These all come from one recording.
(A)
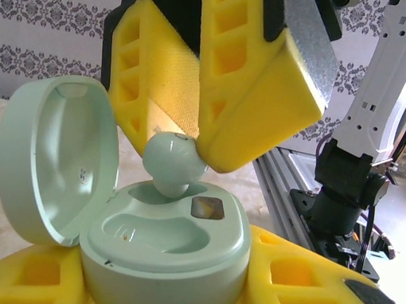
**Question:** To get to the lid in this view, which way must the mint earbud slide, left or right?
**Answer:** left

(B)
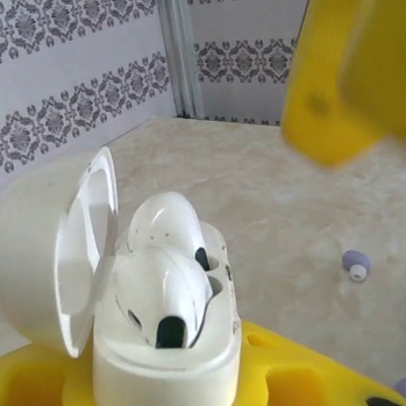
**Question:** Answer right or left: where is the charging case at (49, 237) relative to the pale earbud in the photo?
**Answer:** left

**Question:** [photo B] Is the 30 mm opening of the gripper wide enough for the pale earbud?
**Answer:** yes

